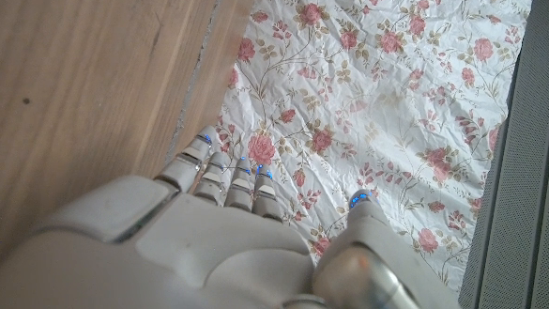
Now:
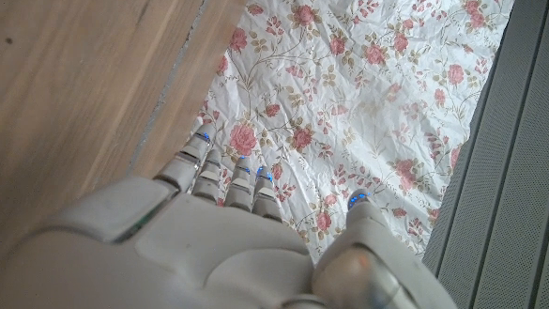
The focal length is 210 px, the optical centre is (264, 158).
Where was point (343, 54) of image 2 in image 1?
[356, 47]
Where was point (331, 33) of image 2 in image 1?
[341, 27]
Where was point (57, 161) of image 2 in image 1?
hidden
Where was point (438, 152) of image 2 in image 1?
[474, 136]
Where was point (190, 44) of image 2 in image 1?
[201, 64]
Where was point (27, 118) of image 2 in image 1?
[52, 175]
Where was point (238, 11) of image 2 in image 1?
[243, 22]
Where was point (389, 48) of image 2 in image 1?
[406, 33]
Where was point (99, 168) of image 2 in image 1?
hidden
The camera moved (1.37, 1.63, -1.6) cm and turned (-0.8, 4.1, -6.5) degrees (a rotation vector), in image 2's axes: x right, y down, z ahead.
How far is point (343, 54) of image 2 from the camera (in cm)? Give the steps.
Match in image 1: (356, 47)
Lens distortion: small, but non-square pixels can throw off triangulation
Depth: about 62.6 cm
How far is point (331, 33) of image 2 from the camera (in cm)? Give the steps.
Match in image 1: (341, 27)
Lens distortion: small, but non-square pixels can throw off triangulation
Depth: about 61.9 cm
